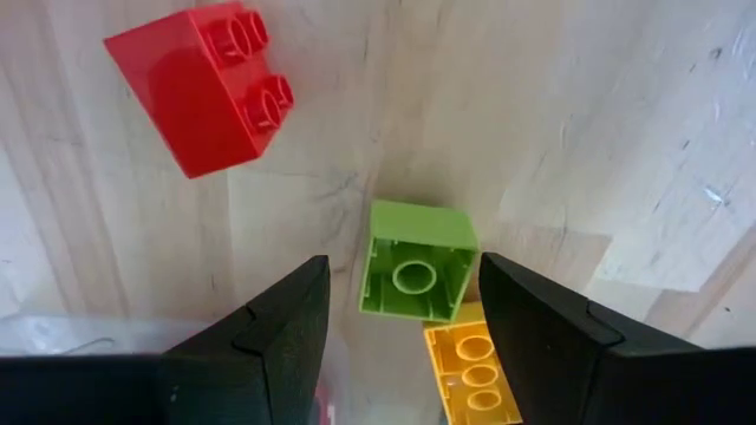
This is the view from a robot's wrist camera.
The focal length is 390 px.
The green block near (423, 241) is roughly 33 mm across.
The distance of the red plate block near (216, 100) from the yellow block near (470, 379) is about 127 mm.
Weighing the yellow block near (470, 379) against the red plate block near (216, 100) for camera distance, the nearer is the red plate block.
